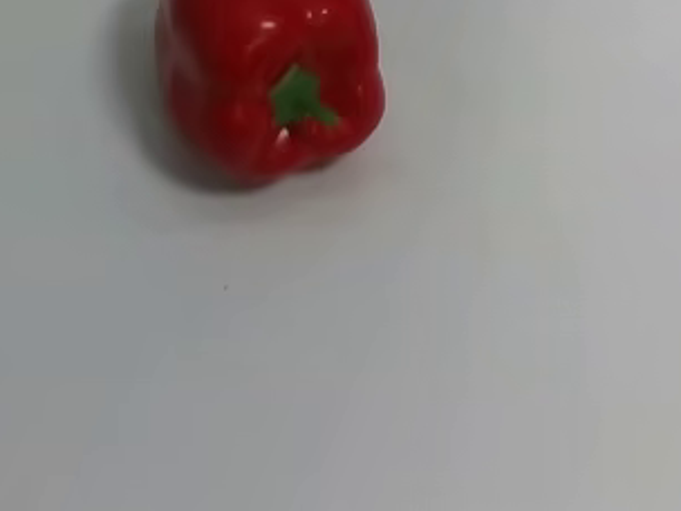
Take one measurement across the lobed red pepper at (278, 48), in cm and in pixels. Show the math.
Physical size ≈ 7.2 cm
Edges: (160, 71), (374, 30)
Size in the image = sqrt((374 - 160)^2 + (71 - 30)^2) = 218 px
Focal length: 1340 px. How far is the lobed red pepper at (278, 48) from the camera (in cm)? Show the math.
Distance = focal length * physical size / size in the image = 1340 * 7.2 / 218 = 44.3 cm
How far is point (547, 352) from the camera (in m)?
0.419
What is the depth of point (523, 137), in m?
0.473
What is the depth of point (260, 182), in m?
0.456
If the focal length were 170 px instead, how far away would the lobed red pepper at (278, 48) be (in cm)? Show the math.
Distance = focal length * physical size / size in the image = 170 * 7.2 / 218 = 5.6 cm
